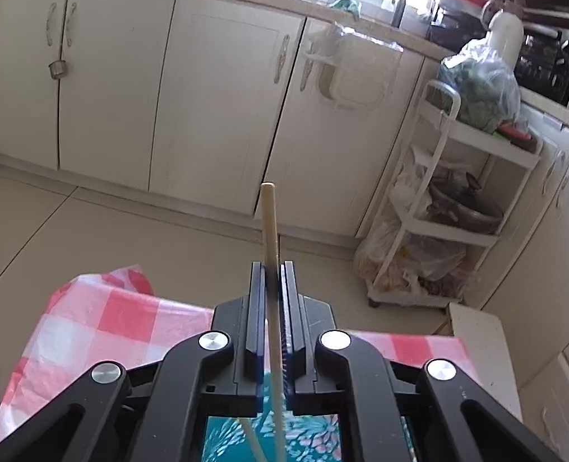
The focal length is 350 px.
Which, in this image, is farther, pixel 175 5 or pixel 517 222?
pixel 517 222

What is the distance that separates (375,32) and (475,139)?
40.0 cm

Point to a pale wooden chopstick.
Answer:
(269, 225)

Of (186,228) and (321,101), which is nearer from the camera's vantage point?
(321,101)

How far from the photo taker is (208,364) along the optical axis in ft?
0.252

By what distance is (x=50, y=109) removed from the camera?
91.3 cm

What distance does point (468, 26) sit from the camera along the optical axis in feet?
3.403

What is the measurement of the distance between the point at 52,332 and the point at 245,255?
0.850 m

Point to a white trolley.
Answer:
(454, 203)

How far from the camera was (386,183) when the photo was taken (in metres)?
1.079

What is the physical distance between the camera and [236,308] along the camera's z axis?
0.102 m

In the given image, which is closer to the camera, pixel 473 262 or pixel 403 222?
pixel 403 222

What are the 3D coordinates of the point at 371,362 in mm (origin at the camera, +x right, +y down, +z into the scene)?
(20, 31, 75)

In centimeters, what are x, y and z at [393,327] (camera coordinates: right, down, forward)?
(33.8, 30.7, 100.8)

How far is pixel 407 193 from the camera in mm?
896

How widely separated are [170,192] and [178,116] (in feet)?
0.908

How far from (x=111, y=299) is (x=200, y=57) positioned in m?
0.769

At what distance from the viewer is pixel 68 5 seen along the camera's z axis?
2.349ft

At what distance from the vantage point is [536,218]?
2.600 feet
